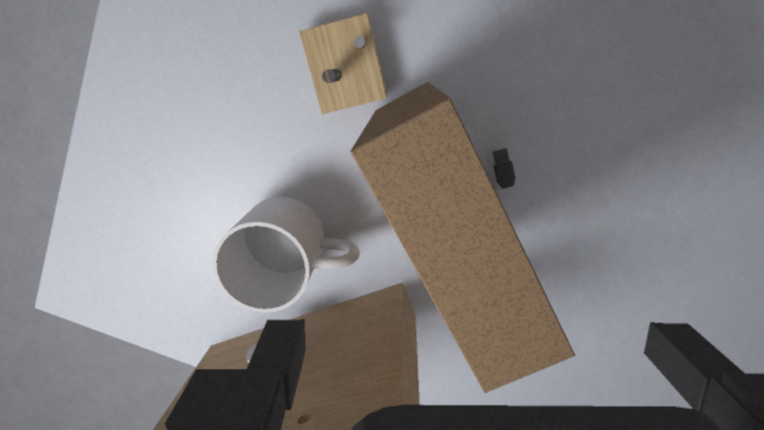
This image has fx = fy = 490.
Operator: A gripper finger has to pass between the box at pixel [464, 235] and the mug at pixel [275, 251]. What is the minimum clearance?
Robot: about 2.5 inches
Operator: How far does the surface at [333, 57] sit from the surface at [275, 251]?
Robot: about 7.2 inches
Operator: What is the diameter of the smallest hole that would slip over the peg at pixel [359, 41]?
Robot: about 0.3 inches
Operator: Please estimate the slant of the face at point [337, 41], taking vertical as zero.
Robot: about 90°
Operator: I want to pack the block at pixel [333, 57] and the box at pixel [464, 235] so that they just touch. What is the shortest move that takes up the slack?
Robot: about 0.2 inches
